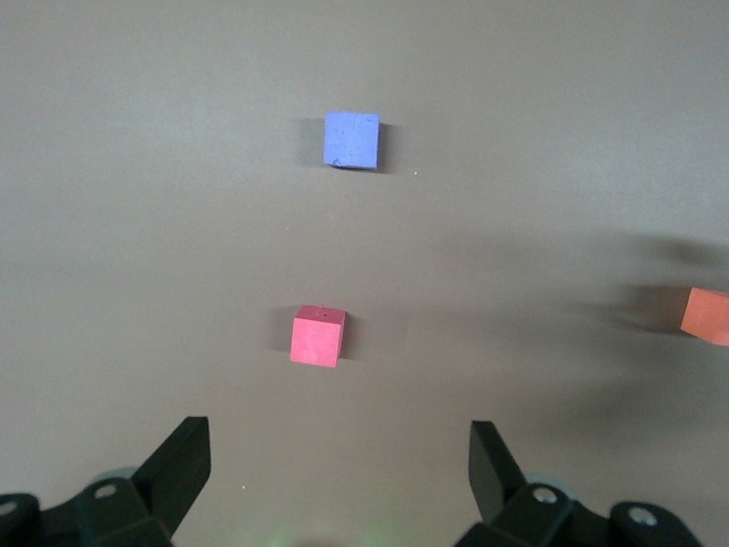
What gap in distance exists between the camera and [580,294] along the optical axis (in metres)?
0.59

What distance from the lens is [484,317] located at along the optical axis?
1.970ft

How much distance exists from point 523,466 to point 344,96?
0.57 meters

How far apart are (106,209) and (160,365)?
229 mm

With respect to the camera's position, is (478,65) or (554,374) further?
(554,374)

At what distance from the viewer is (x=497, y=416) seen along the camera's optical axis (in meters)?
0.63

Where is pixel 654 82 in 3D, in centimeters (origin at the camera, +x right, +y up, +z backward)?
(34.8, 23.8, -53.1)

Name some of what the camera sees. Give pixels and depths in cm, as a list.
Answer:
- pinkish-red cube [317, 336]: 55.6 cm
- purple-blue cube [351, 139]: 50.6 cm
- orange block [706, 315]: 55.0 cm

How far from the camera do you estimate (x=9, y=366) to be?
0.64 metres

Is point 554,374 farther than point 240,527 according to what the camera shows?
No

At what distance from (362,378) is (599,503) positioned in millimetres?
402

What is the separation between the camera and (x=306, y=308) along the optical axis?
1.962ft

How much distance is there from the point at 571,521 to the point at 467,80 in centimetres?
53.7

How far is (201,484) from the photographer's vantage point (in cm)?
14.6

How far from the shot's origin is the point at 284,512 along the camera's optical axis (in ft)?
2.22

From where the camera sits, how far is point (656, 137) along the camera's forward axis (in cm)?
54.4

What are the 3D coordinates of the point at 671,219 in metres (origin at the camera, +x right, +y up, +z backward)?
(0.391, 0.076, -0.563)

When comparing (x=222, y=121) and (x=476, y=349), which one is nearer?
(x=222, y=121)
